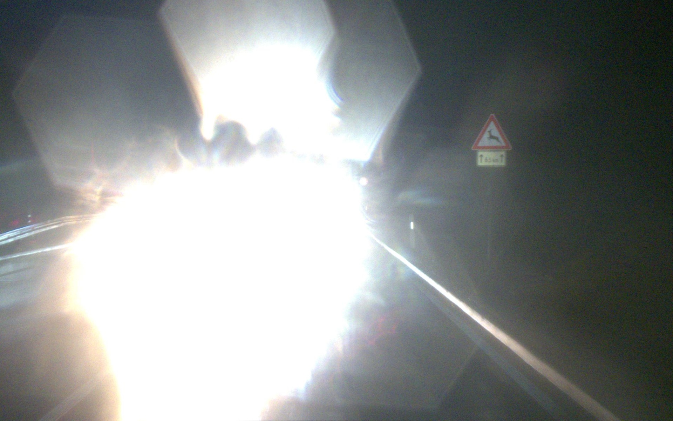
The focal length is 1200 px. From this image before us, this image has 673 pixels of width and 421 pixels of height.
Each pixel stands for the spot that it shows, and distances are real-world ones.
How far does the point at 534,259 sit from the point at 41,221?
1717 cm

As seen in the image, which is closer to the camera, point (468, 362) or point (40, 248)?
point (468, 362)

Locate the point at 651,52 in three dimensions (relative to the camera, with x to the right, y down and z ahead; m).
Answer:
(6.00, -2.89, 22.72)

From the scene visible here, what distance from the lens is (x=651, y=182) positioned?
70.1 feet

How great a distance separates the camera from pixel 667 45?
68.1 feet

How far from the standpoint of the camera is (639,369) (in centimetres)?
1139

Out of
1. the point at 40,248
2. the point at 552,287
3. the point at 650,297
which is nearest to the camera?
the point at 650,297

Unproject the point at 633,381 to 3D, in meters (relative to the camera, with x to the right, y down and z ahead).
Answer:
(2.63, 1.53, 10.55)

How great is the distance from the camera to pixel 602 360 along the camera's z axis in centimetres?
1179

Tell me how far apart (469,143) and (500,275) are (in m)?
3.28

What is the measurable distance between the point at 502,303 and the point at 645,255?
2077 mm

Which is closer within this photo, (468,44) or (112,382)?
(112,382)

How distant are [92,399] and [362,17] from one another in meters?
36.4

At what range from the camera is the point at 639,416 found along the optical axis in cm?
825

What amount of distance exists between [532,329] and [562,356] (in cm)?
219

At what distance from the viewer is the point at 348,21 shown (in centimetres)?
4437

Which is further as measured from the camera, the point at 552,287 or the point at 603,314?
the point at 552,287

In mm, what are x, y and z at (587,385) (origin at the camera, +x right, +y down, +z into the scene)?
(1979, 1391, 9396)

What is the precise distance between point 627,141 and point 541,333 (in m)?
8.69

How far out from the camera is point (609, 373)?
1055cm

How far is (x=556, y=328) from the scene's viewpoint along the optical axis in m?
14.9

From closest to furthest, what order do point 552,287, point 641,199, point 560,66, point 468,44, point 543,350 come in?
1. point 543,350
2. point 552,287
3. point 641,199
4. point 468,44
5. point 560,66

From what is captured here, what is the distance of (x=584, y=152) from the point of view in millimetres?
26366
